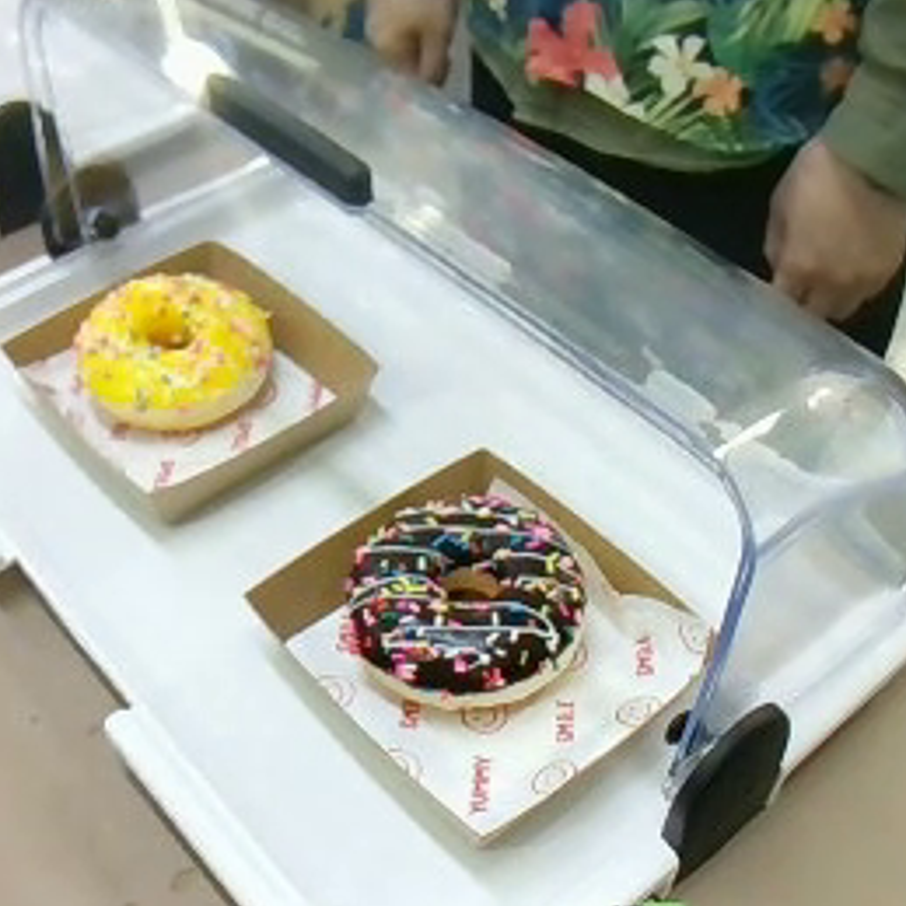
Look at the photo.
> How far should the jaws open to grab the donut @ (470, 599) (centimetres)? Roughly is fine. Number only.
9
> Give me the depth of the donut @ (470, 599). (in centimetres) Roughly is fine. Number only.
48
